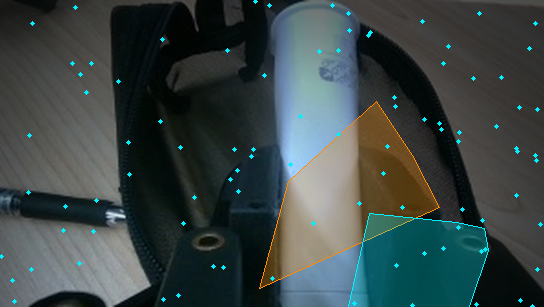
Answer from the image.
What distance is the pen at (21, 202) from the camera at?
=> 0.170 m
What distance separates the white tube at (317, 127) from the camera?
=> 0.102 m
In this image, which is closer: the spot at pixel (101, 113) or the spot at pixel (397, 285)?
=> the spot at pixel (397, 285)
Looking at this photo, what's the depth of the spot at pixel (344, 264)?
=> 0.090 m
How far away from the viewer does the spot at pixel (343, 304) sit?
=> 0.088 m
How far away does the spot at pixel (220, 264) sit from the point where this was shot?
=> 0.066 m
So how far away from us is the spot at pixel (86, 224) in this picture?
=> 0.171 m
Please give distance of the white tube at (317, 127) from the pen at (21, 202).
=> 0.140 m
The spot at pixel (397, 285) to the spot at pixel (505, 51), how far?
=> 0.204 m
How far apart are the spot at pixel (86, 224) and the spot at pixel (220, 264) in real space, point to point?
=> 0.127 m
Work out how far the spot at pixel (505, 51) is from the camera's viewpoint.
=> 0.226 m
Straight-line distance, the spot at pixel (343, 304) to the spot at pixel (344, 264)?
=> 0.009 m
